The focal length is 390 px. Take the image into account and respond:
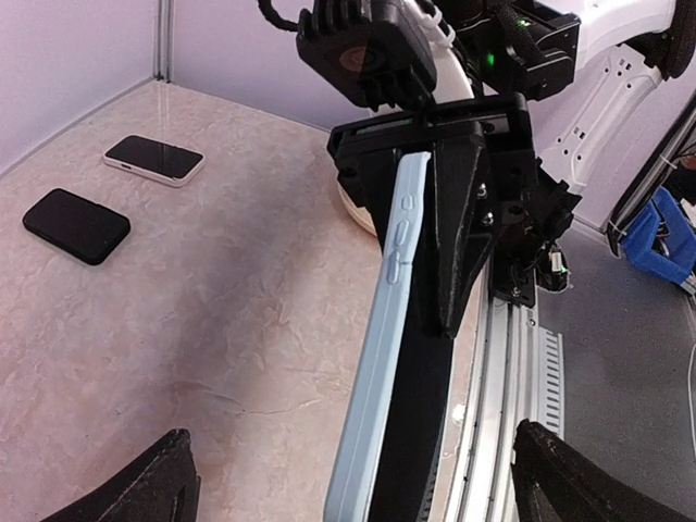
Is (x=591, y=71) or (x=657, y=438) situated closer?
(x=591, y=71)

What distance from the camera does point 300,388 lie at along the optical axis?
340mm

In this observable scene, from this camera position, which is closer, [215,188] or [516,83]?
[516,83]

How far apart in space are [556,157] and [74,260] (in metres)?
0.577

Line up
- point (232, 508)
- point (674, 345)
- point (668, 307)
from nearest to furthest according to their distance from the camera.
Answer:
point (232, 508), point (674, 345), point (668, 307)

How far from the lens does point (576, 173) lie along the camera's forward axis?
0.399 metres

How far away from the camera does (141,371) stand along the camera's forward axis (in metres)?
0.307

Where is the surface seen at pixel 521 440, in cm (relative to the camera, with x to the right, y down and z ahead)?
(4.8, 5.0, 9.1)

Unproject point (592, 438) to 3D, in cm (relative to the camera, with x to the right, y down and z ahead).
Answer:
(28.6, 20.9, 35.7)

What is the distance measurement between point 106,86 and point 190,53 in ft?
0.666

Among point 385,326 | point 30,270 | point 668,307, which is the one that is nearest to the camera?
point 385,326

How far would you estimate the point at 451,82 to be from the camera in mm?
154

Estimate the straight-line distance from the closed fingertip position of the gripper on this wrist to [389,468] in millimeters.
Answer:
16

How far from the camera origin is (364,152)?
0.561ft

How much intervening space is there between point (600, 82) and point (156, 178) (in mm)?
574

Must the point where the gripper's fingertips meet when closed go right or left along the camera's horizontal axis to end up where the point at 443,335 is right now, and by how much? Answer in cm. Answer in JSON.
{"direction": "right", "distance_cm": 3.5}

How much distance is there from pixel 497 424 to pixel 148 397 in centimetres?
34.0

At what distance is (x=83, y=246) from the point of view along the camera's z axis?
0.365m

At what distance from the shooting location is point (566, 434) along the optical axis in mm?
357

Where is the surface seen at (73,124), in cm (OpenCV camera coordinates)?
(-48.8, -24.3, 52.7)

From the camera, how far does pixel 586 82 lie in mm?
353

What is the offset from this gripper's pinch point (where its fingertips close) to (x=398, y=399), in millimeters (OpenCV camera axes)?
(14, -9, 18)

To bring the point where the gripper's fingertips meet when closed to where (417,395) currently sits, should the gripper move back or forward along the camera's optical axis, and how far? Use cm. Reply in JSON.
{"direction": "forward", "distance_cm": 3.1}

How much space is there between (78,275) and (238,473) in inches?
10.66

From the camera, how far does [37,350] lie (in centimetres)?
28.2

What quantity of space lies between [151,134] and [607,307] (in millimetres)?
788

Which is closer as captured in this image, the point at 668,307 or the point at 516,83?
the point at 516,83
